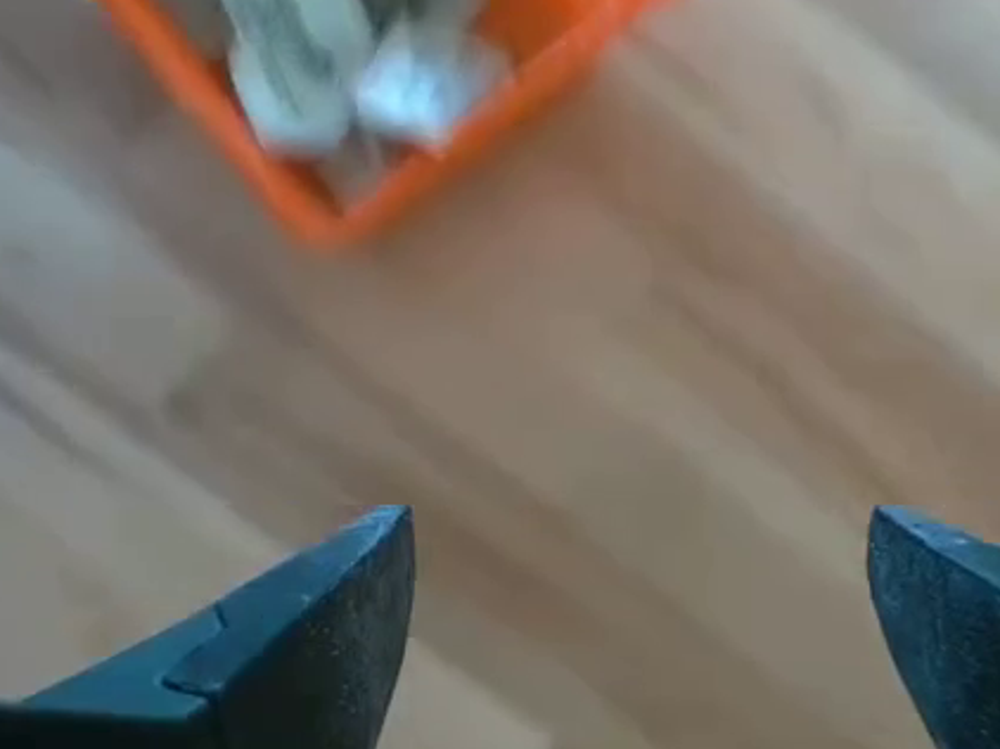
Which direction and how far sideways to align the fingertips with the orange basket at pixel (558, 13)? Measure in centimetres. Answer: left 1.6 cm
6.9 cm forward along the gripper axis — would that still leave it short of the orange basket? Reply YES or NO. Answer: YES
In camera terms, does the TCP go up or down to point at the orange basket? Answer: up
